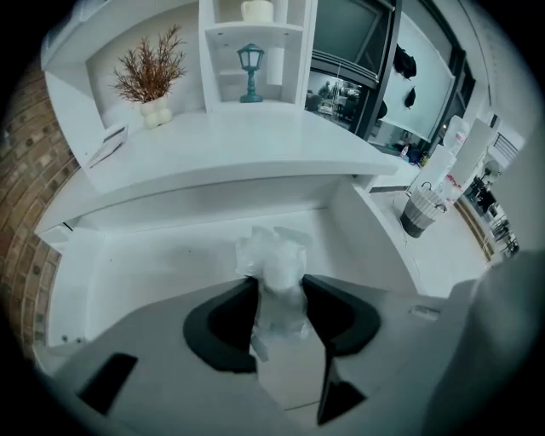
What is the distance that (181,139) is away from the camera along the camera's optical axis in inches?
6.18

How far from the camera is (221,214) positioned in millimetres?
199

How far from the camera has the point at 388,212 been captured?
113.1 centimetres

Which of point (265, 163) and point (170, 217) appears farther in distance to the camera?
point (170, 217)

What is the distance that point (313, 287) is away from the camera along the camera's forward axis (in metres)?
0.077

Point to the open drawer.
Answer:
[144, 273]

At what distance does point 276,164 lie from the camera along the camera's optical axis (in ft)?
0.367

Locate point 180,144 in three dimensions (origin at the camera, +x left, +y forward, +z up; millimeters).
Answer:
(137, 145, 103)

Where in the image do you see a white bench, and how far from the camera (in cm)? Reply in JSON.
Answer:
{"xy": [255, 144], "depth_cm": 13.5}

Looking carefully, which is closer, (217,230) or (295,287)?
(295,287)

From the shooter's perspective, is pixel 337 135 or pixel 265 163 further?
pixel 337 135

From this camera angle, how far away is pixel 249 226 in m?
0.210

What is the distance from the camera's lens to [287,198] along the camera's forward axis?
0.657ft

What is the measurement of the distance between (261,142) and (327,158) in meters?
0.078

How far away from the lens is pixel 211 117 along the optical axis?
9.07 inches

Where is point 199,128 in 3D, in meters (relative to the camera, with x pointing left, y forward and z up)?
(0.136, 0.185, 0.159)

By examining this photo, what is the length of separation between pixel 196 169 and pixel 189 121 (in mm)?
256

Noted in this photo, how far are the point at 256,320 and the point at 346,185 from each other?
204mm

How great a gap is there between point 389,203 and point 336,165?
170.4 cm
